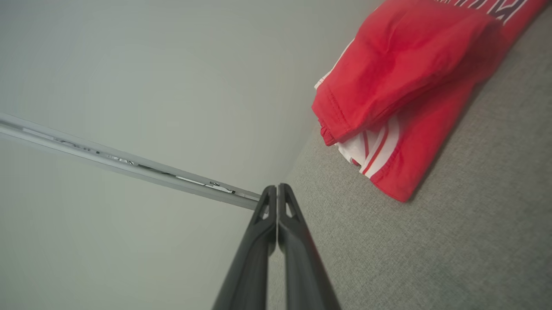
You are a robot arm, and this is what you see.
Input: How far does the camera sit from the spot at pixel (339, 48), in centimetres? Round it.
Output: 62 cm
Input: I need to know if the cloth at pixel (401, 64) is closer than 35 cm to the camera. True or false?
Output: true
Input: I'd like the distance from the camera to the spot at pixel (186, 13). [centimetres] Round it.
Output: 55 cm
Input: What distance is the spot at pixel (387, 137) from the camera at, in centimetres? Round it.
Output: 22 cm
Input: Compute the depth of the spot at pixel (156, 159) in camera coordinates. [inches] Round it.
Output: 27 in
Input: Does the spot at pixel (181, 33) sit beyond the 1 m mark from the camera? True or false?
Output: false
